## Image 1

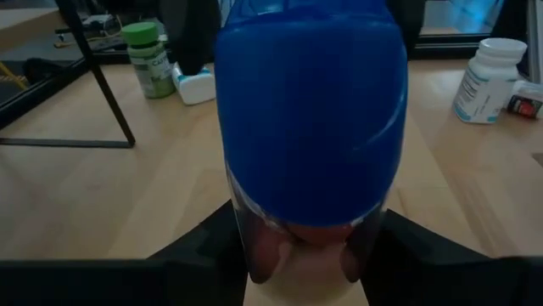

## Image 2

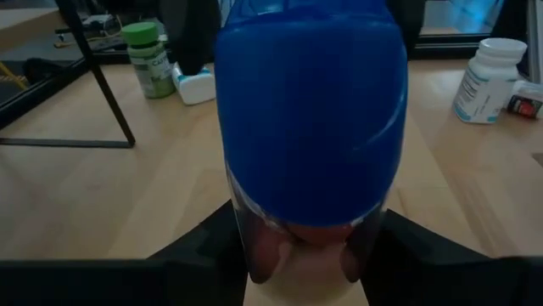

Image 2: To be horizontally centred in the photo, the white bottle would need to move left.
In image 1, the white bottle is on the right.
